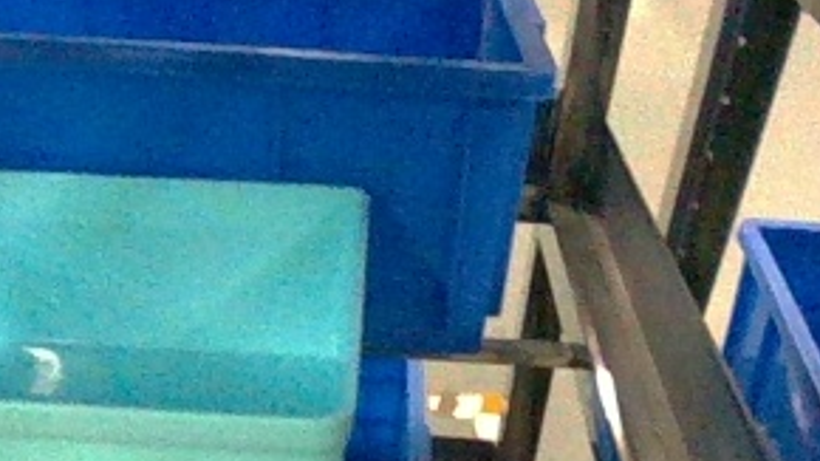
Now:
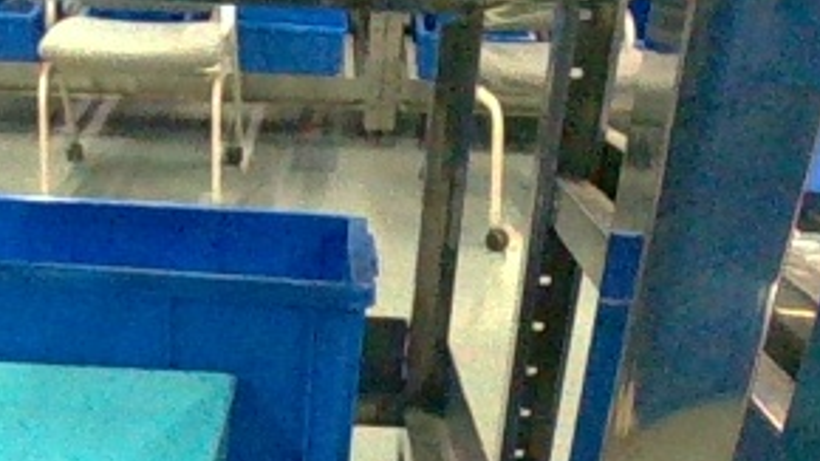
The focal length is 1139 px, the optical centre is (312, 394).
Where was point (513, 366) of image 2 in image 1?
[688, 151]
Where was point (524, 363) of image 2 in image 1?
[703, 148]
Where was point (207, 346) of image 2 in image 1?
[327, 149]
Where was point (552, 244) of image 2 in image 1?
out of view
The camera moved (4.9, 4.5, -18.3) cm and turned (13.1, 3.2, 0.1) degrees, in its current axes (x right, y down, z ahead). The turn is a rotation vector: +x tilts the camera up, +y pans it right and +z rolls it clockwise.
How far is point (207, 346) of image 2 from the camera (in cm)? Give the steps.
Match in image 1: (327, 149)
Lens distortion: small
Corrected for the turn = (327, 149) rotated by (-13.1, -3.2, -0.1) degrees = (263, 413)
Shift in y = 413 − 346 = 67 px
Pixels from centre = 413 − 394 = 19 px
Depth = (focal length × move down − pixels from centre × move ahead) / shift = (1139 × 4.5 − 19 × (-18.3)) / 67 = (5125.5 − (-347.7)) / 67 = 5473.2 / 67 = 81.7 cm
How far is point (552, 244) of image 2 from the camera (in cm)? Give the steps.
Match in image 1: out of view, so can't triangulate
Depth by eye ≈ 100.5 cm
